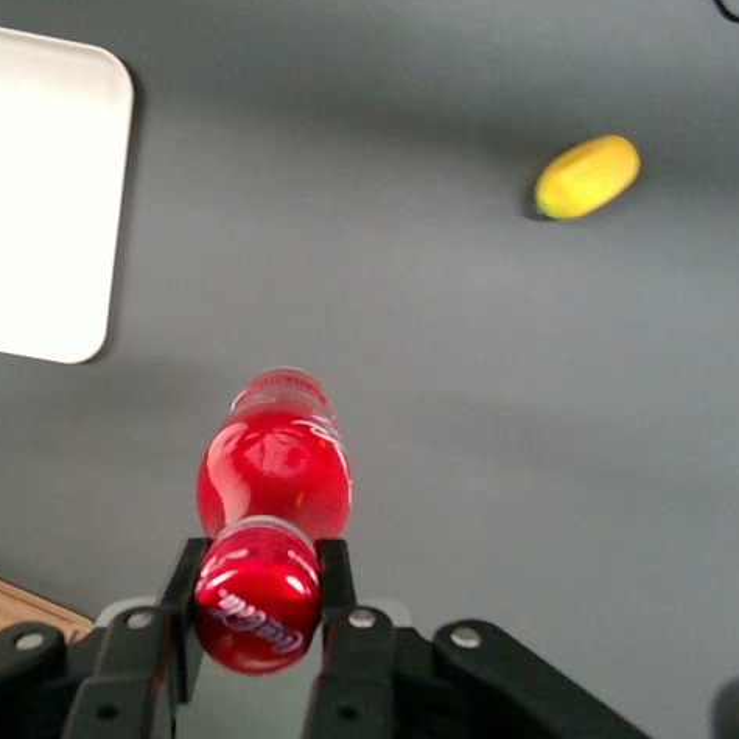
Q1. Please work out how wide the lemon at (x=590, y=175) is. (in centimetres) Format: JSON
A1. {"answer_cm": 5.6}

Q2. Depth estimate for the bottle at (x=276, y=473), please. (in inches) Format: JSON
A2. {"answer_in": 7.0}

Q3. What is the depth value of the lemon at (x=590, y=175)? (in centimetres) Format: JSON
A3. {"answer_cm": 47.5}

